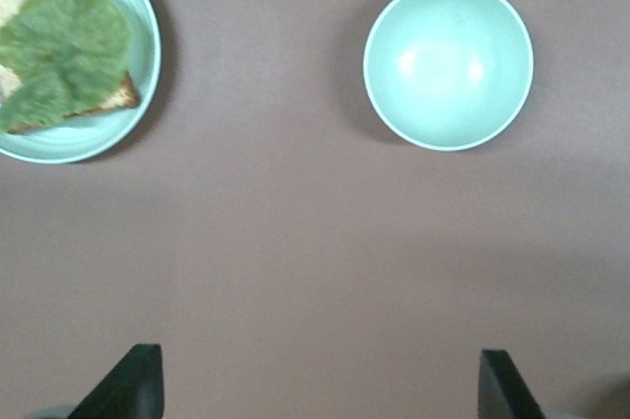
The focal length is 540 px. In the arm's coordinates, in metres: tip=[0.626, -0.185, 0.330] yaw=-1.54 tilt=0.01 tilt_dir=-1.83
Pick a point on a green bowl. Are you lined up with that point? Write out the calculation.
Green bowl: pixel (448, 54)
Going straight down, the gripper lands at: (341, 210)
Offset right in the image: about 0.097 m
Offset up in the image: about 0.137 m
Image right, in the arm's axes = (cos(yaw), sin(yaw)) = (cos(-1.54), sin(-1.54)) = (0.031, -1.000)
Image up, in the arm's axes = (-sin(yaw), cos(yaw)) = (1.000, 0.031)
Move = offset right * image right + offset up * image up = 0.097 * (0.031, -1.000) + 0.137 * (1.000, 0.031) = (0.140, -0.093) m
New position = tip + move = (0.626, -0.185) + (0.140, -0.093) = (0.766, -0.278) m
Distance to move = sqrt(0.140^2 + (-0.093)^2) = 0.168 m
Lined up (within 0.02 m)? 0.168 >= 0.02, so no
